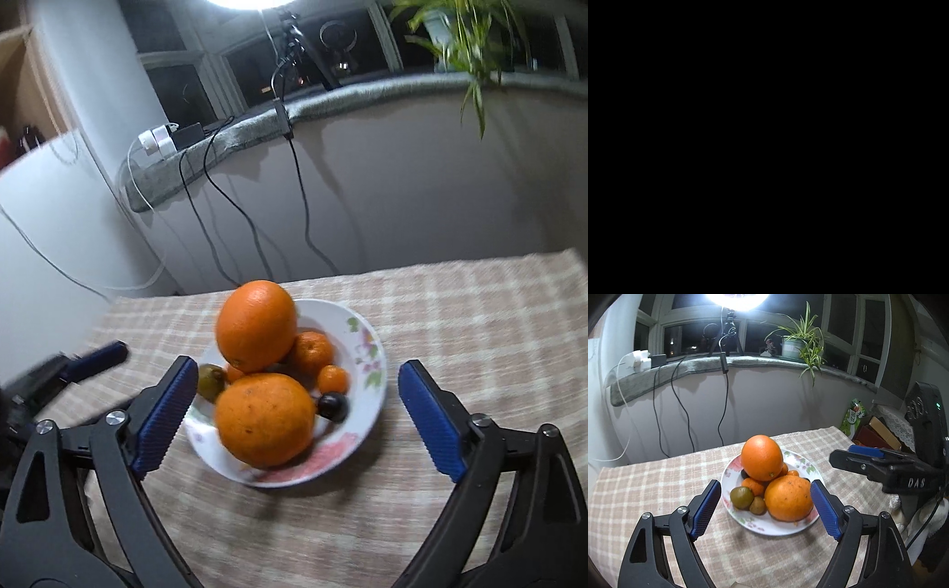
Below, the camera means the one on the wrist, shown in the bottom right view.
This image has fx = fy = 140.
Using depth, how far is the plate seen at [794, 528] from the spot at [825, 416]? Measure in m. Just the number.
0.673
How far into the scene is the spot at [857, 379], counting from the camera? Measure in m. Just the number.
0.640
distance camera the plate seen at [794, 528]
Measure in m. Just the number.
0.163
